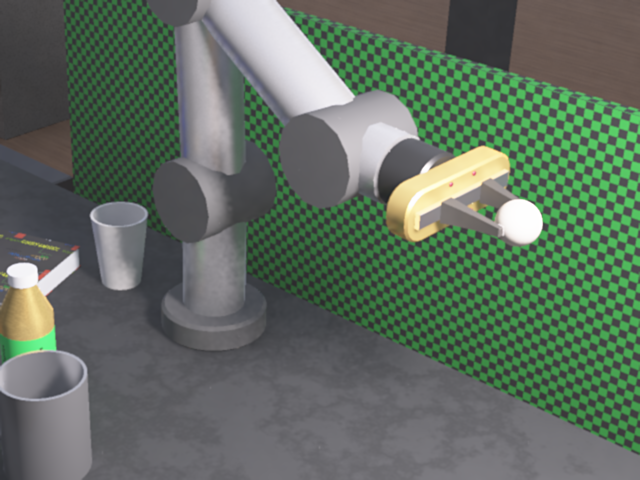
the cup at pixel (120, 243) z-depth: 149 cm
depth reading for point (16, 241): 157 cm
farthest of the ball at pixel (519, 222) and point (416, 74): point (416, 74)
